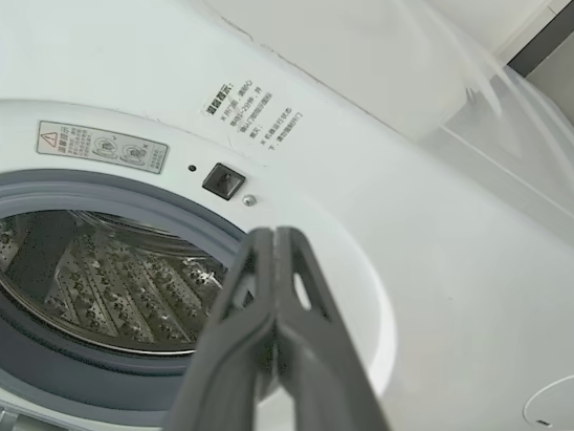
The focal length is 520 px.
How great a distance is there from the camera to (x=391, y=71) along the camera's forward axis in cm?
37.6

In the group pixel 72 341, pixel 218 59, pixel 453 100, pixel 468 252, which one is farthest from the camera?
pixel 72 341

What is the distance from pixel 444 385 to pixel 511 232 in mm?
184

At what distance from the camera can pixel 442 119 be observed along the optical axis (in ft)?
1.238

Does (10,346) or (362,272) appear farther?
(10,346)

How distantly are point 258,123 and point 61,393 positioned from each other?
41.3 centimetres

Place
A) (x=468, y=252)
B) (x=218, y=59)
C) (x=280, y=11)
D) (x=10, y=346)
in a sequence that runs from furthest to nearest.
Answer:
(x=10, y=346) > (x=468, y=252) > (x=280, y=11) > (x=218, y=59)

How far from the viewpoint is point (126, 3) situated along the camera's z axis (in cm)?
24.9

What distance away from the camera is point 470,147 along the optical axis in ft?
1.221

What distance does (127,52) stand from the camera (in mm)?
265

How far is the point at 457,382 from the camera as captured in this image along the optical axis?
1.503 ft

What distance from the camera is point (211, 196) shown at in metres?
0.353

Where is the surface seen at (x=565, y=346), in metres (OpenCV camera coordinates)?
(0.227, 0.107, 0.424)

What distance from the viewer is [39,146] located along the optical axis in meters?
0.328

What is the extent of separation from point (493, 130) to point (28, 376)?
51.6 centimetres

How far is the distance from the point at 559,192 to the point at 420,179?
0.198 metres

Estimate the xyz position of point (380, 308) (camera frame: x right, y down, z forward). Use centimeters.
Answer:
(7.4, 7.4, 41.0)

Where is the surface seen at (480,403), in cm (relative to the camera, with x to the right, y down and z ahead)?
(17.9, 17.4, 48.1)

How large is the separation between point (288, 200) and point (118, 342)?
1.304 feet

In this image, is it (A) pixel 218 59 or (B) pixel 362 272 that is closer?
(A) pixel 218 59

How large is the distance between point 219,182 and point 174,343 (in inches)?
15.10

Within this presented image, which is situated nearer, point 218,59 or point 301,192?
point 218,59

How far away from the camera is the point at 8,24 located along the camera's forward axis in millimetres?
257
